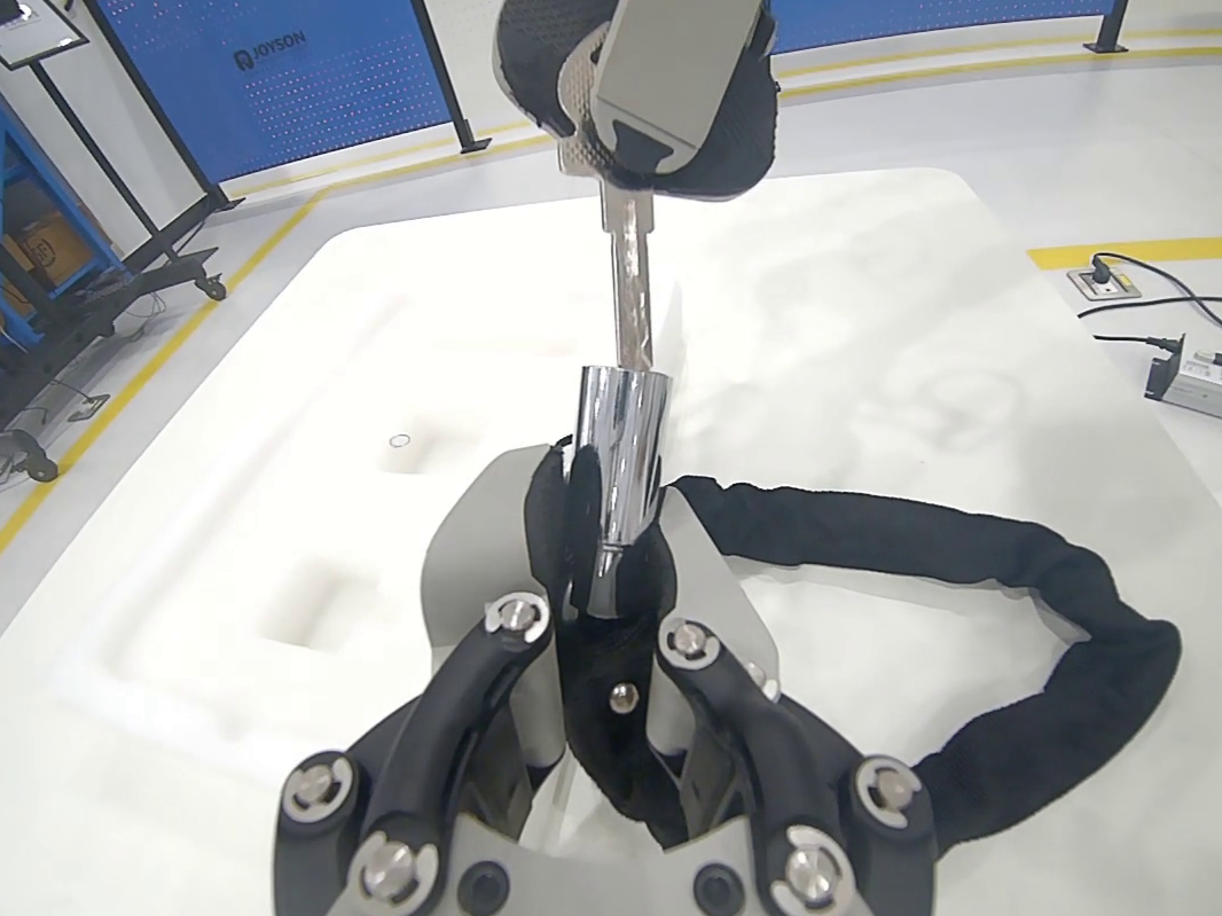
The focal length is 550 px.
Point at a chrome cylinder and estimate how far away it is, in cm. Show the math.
Pixel: (621, 404)
Opposite edges: (604, 617), (625, 368)
Size in the image = √((625 - 604)² + (617 - 368)²) = 250 px
Physical size ≈ 4.9 cm
Distance from the camera = focal length × physical size / size in the image = 550 × 4.9 / 250 = 10.8 cm
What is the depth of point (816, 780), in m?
0.07
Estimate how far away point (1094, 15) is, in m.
2.09
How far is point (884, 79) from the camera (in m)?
2.31
